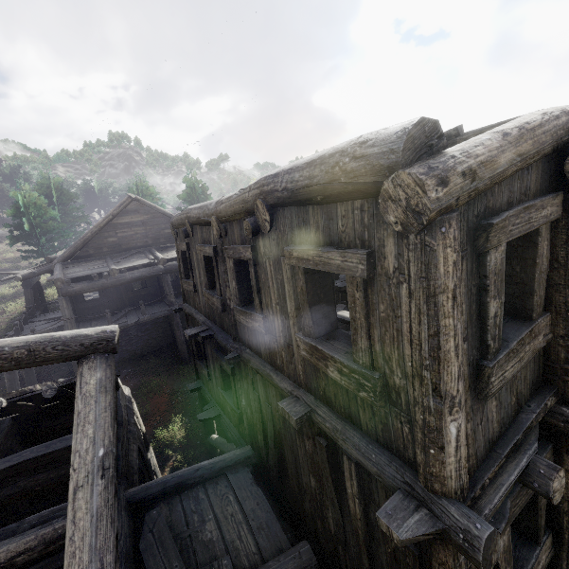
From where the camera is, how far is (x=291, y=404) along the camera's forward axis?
4071 millimetres

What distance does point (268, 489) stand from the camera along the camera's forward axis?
6.06m

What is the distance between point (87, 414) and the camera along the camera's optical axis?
12.9 ft

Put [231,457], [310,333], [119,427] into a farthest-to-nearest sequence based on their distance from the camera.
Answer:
[119,427] > [231,457] > [310,333]

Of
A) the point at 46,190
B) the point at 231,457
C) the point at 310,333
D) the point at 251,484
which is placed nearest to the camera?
the point at 310,333

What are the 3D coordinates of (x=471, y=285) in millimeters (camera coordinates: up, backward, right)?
(-5, -2466, 1541)

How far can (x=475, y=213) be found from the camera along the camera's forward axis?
2356 millimetres

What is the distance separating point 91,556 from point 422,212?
4248mm

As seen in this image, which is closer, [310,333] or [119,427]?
[310,333]

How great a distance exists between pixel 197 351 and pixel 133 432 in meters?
3.06

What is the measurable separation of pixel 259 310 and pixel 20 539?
4.80 metres

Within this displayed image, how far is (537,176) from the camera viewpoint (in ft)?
9.05

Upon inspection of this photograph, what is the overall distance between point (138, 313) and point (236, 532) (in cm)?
1354

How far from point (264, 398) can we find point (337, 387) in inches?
93.8

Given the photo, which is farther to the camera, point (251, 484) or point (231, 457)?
point (231, 457)

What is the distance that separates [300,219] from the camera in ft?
11.1

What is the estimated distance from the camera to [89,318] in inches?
642

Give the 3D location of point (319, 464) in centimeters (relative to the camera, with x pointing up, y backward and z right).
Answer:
(-250, -424, 49)

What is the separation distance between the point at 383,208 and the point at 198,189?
35440 mm

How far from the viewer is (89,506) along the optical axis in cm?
325

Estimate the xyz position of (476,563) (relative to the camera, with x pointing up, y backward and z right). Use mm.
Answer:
(-1989, -2171, 1372)

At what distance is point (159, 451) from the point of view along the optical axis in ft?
39.2

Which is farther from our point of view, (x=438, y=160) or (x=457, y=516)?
(x=457, y=516)
